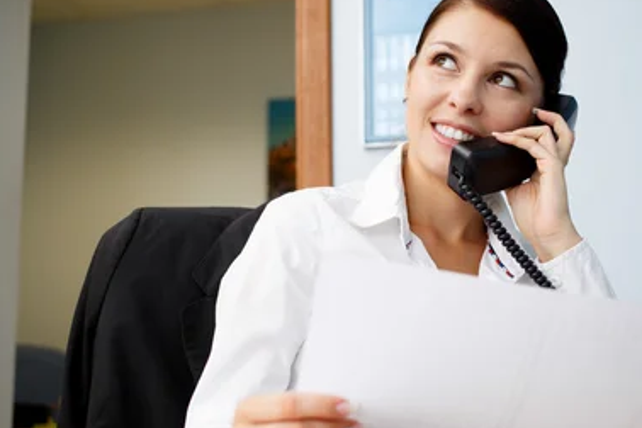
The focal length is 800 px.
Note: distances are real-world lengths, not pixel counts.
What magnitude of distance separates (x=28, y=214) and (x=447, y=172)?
13.2ft

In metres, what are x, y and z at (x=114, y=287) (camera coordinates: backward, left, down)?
(-1.04, 0.26, 0.09)

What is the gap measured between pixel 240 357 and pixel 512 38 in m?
0.66

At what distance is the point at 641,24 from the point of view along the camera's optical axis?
1794 mm

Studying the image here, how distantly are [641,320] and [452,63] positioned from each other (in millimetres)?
764

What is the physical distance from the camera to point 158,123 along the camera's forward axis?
466cm

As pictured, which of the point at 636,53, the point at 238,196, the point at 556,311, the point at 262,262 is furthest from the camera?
the point at 238,196

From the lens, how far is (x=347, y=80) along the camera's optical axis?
6.46 feet

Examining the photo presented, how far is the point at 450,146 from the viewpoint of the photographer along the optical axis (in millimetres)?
1217

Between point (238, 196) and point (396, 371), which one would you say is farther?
point (238, 196)

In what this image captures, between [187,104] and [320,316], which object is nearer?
[320,316]

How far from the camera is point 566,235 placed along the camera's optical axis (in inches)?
44.3

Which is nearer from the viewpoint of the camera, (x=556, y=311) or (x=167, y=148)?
(x=556, y=311)

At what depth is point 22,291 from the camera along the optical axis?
4.67 metres

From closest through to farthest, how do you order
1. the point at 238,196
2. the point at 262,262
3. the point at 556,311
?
the point at 556,311, the point at 262,262, the point at 238,196

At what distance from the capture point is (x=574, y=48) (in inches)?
71.8

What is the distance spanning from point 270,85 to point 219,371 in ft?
12.1

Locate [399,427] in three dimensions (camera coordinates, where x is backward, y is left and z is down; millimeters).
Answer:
(-582, -58, 156)

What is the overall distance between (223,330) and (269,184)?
3.49m

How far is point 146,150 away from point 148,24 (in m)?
0.75

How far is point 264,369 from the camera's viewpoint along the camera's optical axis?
92 cm

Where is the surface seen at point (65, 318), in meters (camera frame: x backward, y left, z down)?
(-4.47, 1.40, 0.57)

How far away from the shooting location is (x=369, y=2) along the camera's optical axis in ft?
6.44
